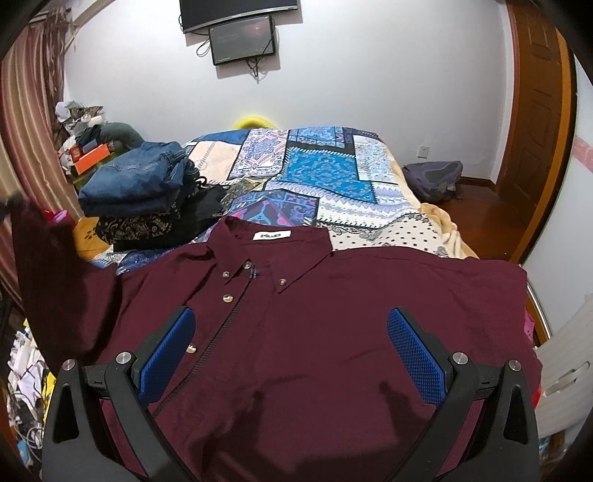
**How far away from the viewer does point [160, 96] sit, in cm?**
Approx. 118.3 centimeters

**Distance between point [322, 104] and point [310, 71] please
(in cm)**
Approx. 24.8 centimeters

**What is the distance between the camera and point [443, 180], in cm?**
Approx. 124.0 centimeters

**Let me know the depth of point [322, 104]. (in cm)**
Approx. 127.5 centimeters

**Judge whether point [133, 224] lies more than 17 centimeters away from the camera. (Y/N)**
Y

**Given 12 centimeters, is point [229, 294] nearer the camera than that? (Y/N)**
N

